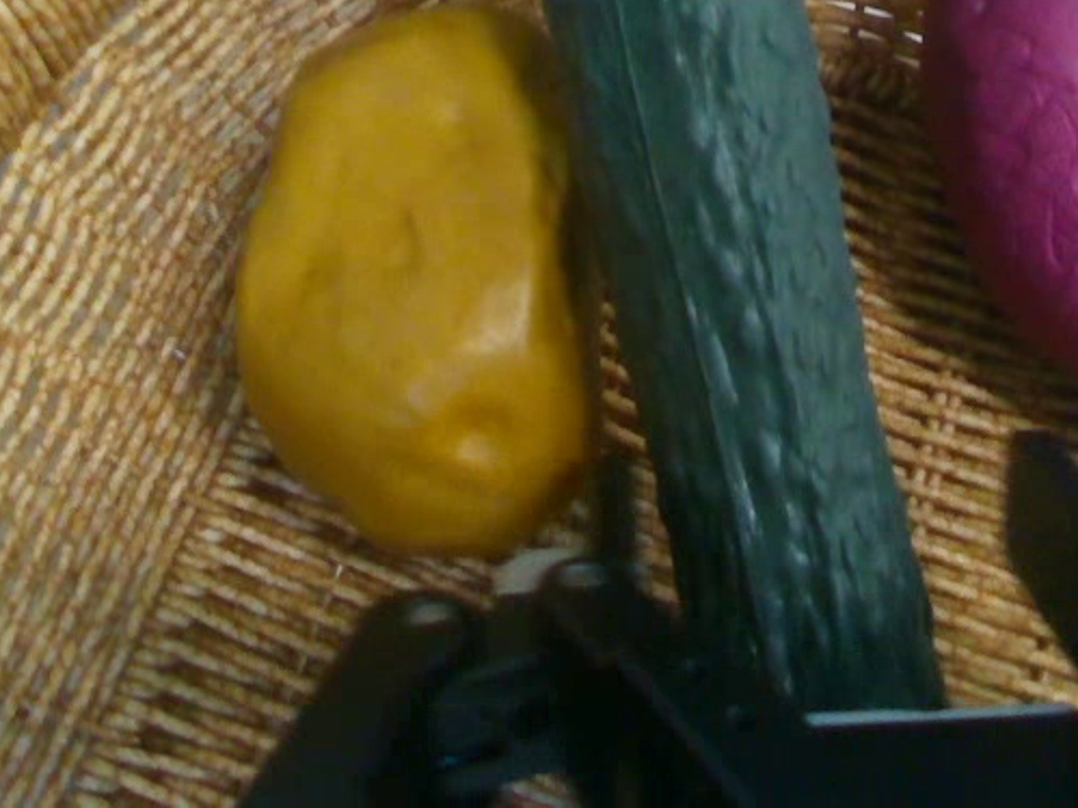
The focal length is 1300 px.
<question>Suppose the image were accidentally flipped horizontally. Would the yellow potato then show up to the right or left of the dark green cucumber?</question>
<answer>right</answer>
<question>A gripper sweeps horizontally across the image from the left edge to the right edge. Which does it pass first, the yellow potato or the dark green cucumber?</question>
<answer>the yellow potato</answer>
